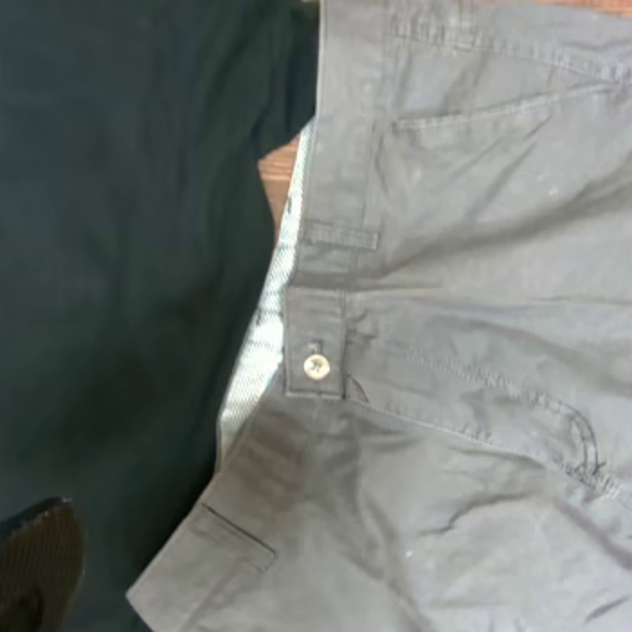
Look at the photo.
Counting pixel columns from the left edge, does the grey cloth at (x=607, y=288) come after the middle column? yes
As a diptych made by cutting this image in two, which panel shows the part of the grey cloth at (x=607, y=288), right or left? right
